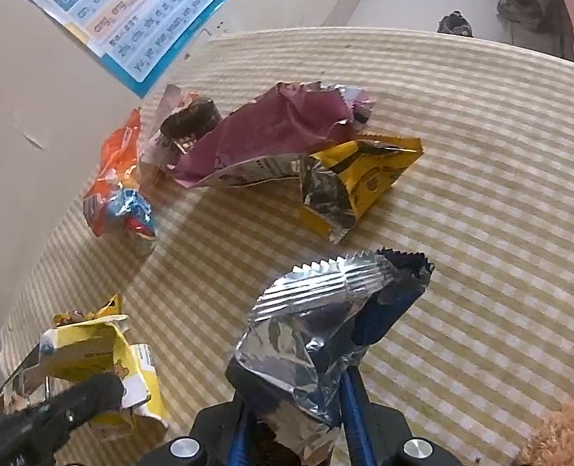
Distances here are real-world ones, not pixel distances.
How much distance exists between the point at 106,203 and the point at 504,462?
0.991ft

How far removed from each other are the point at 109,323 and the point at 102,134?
528 mm

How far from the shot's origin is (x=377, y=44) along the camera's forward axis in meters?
0.291

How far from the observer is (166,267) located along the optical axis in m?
0.276

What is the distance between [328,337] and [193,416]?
0.156m

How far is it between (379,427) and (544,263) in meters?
0.125

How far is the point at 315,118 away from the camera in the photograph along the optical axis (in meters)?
0.196

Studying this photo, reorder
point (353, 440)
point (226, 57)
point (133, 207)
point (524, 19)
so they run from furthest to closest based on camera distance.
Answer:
point (524, 19) > point (226, 57) > point (133, 207) > point (353, 440)

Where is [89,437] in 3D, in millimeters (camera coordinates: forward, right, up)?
(233, -162, -157)

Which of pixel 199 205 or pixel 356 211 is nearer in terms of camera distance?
pixel 356 211

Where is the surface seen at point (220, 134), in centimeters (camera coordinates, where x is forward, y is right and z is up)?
(24.3, -4.5, 6.7)

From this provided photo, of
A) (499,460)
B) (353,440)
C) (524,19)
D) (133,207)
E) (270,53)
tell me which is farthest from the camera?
(524,19)

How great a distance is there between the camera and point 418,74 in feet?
0.815

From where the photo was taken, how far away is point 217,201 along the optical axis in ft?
0.923

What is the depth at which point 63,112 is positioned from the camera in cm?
54.5

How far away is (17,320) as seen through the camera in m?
0.398

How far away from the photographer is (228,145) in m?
0.242

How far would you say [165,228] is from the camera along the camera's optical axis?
0.300m

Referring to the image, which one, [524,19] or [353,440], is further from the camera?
[524,19]

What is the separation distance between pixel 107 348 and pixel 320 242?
150mm

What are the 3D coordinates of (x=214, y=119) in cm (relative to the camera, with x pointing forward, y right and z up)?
(30.2, -6.1, 9.8)

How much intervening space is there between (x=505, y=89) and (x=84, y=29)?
2.221 ft

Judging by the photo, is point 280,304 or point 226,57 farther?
point 226,57
